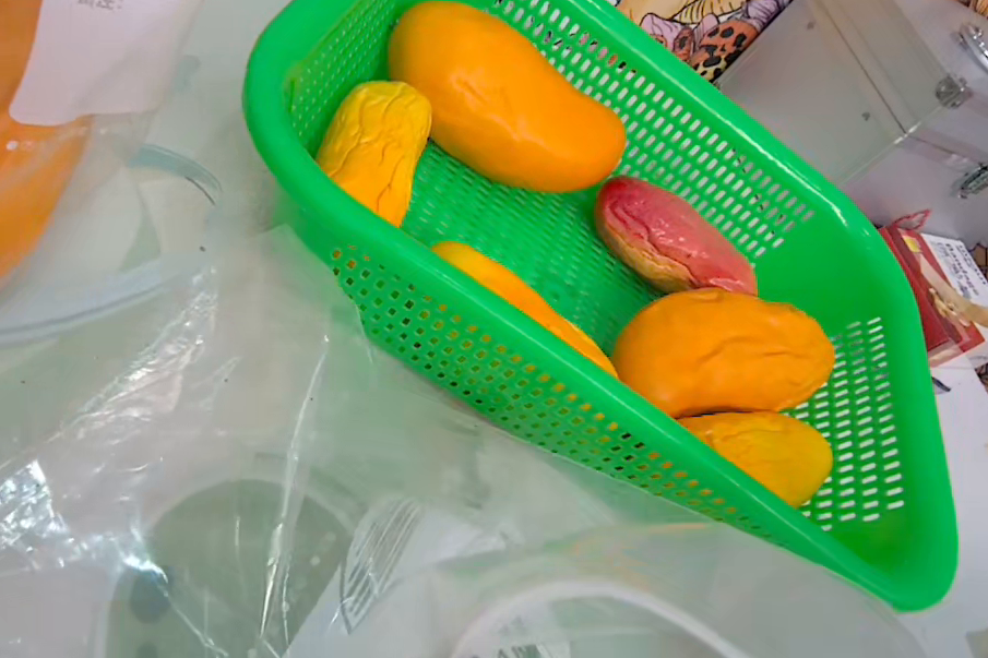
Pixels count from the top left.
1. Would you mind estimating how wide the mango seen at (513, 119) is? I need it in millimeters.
76 millimeters
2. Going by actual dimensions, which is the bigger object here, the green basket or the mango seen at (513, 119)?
The green basket
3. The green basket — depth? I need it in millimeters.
367 millimeters
